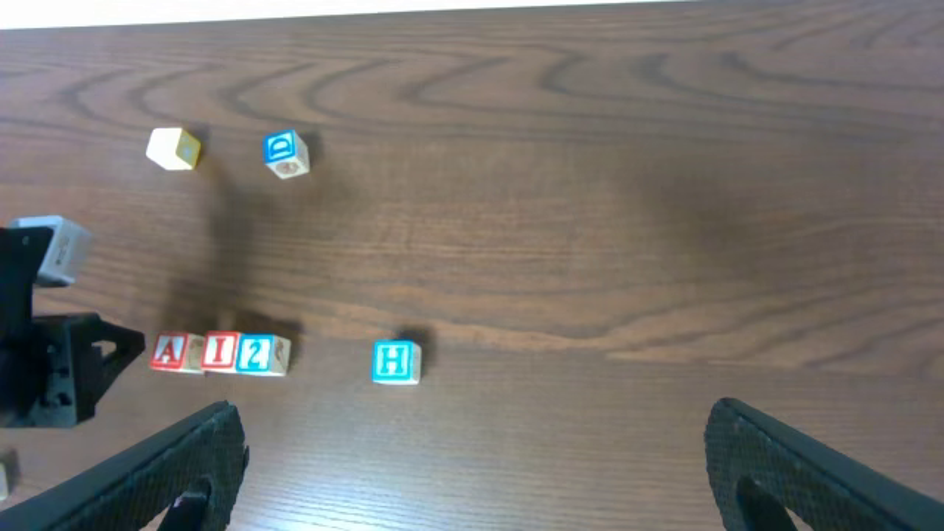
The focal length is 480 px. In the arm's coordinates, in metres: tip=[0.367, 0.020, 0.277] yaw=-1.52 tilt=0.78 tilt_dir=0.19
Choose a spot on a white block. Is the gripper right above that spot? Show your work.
White block: pixel (67, 251)
Spot straight below the gripper: (519, 437)
Error right in the image ≈ -0.281 m
Error up in the image ≈ 0.108 m
Image right, in the arm's axes = (cos(yaw), sin(yaw)) = (cos(-1.52), sin(-1.52)) = (0.051, -0.999)
Image up, in the arm's axes = (-sin(yaw), cos(yaw)) = (0.999, 0.051)
Move = error right × image right + error up × image up = -0.281 × (0.051, -0.999) + 0.108 × (0.999, 0.051) = (0.094, 0.286) m
Target = tip + move = (0.367, 0.020) + (0.094, 0.286) = (0.461, 0.306) m
Length of the move = √(0.094² + 0.286²) = 0.301 m
Lined up (within 0.02 m)? 0.301 ≥ 0.02, so no
